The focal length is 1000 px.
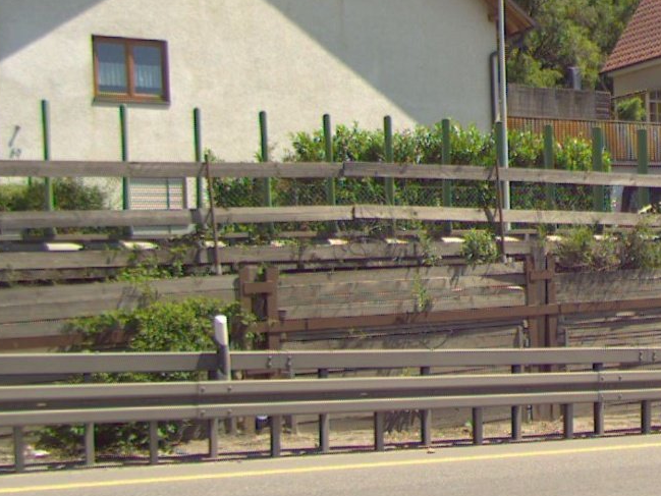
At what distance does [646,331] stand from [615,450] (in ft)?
9.70

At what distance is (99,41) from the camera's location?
25.7m

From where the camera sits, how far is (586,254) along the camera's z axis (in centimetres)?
1137

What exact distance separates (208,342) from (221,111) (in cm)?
1379

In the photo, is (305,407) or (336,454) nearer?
(336,454)

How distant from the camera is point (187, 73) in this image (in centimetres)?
2304

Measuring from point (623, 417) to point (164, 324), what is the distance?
16.4ft

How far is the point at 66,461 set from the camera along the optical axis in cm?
890

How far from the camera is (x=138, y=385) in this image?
29.5 ft

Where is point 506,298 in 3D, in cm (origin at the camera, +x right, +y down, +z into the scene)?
(192, 53, 1096)

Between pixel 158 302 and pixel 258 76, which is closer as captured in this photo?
pixel 158 302

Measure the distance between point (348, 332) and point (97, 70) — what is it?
13.7m

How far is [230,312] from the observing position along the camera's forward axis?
1021 centimetres

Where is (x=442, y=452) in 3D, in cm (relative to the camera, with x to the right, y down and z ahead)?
(99, 176, 899)

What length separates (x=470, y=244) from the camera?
10985mm

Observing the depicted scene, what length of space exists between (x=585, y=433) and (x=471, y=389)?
1290mm

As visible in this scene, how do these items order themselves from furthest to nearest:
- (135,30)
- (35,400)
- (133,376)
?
1. (135,30)
2. (133,376)
3. (35,400)

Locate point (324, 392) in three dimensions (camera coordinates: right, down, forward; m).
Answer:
(-0.04, 1.27, 9.43)

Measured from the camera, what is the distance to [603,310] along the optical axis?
11.3m

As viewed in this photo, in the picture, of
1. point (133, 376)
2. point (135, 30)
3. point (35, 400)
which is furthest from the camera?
point (135, 30)

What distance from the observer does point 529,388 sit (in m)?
10.0

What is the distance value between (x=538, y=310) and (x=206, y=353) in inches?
150

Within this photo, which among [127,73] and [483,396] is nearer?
[483,396]
